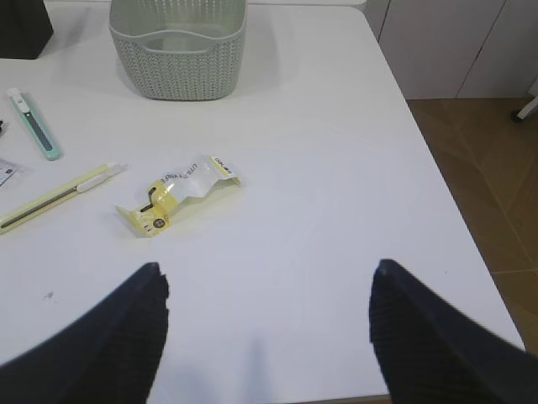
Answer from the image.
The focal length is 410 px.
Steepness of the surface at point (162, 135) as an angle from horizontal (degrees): 0°
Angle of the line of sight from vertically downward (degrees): 37°
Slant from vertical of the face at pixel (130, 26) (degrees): 7°
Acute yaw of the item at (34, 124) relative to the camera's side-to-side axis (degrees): 52°
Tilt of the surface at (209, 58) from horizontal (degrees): 81°
